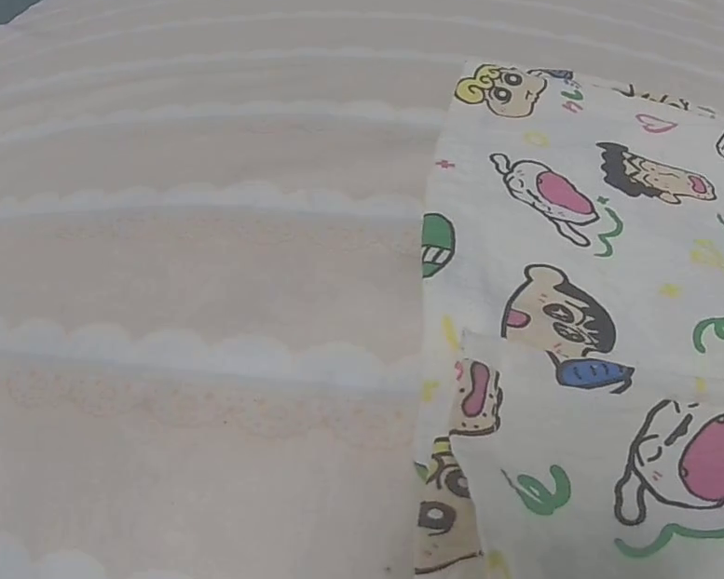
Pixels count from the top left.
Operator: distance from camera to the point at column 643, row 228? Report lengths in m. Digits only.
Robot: 0.181
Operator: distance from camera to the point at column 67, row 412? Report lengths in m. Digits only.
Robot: 0.145
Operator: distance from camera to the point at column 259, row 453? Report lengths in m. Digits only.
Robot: 0.129
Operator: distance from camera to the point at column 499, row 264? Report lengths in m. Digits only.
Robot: 0.166
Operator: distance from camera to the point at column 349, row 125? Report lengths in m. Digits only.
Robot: 0.242
